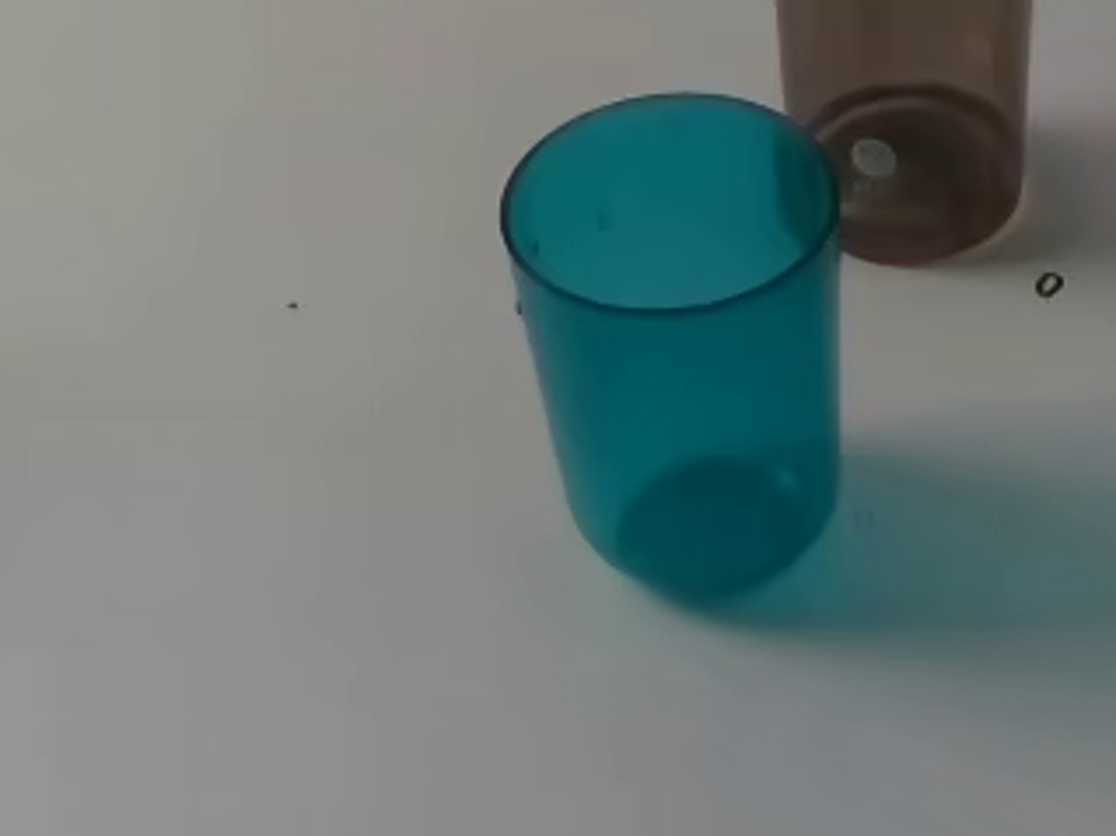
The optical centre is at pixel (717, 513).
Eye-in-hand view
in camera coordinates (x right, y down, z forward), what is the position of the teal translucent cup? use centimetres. (-1.1, -6.0, 44.1)
